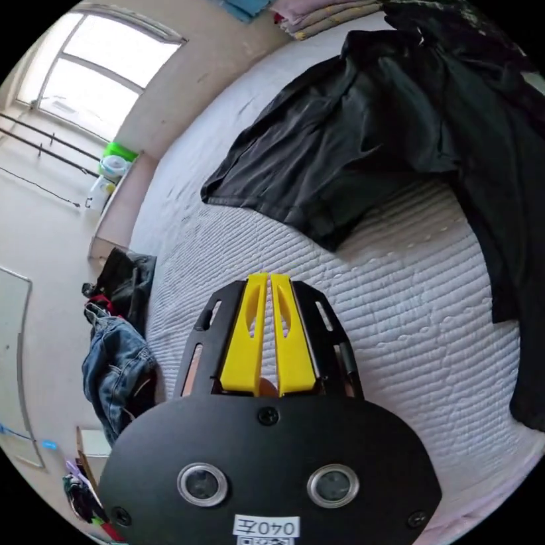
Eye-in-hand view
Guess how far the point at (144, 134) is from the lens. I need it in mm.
1548 millimetres
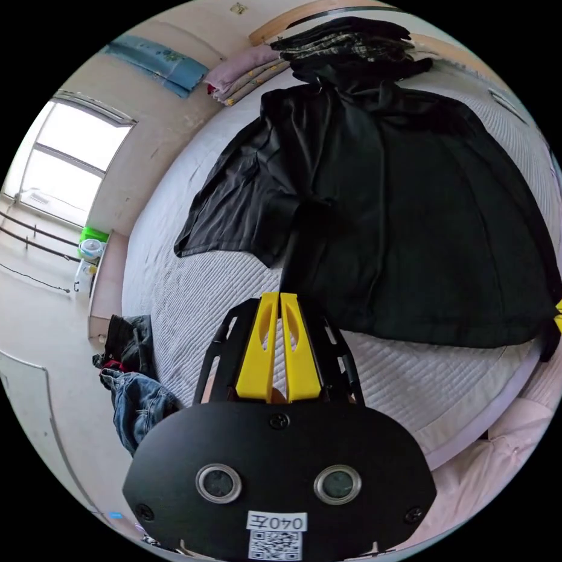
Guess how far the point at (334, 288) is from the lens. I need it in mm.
215 millimetres
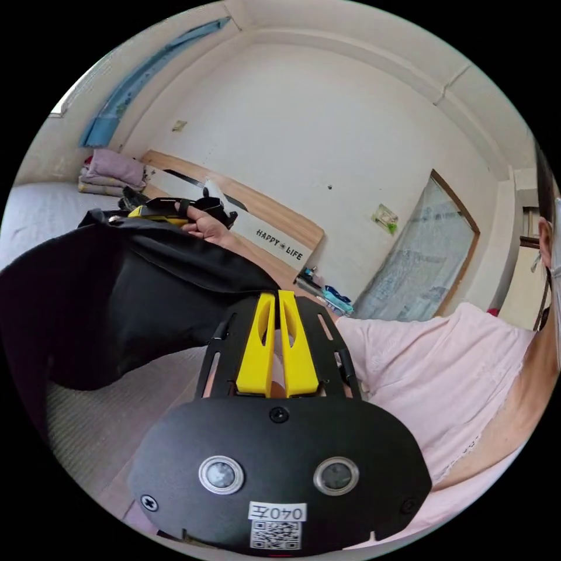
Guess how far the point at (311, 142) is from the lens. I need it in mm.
1202 millimetres
